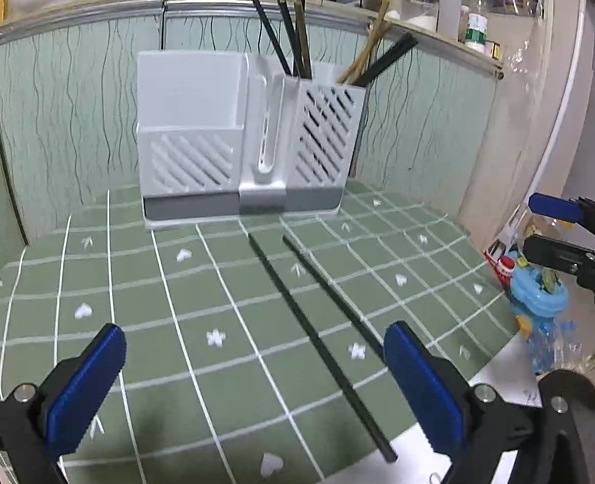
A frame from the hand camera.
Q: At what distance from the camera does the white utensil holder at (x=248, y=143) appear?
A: 12.0 inches
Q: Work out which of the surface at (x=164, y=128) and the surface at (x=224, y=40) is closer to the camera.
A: The surface at (x=164, y=128)
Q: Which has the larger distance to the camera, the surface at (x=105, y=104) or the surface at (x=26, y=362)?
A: The surface at (x=105, y=104)
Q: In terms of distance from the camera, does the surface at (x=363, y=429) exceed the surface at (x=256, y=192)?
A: No
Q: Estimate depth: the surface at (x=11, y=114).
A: 18.1 inches
